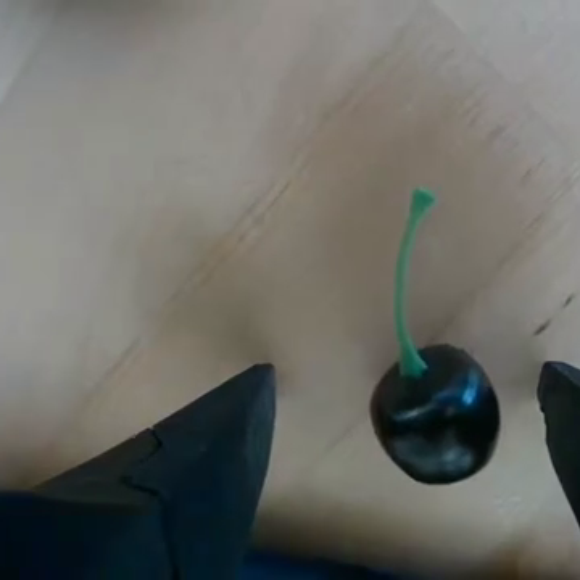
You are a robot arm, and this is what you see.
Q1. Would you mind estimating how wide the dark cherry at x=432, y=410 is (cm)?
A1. approx. 2.3 centimeters

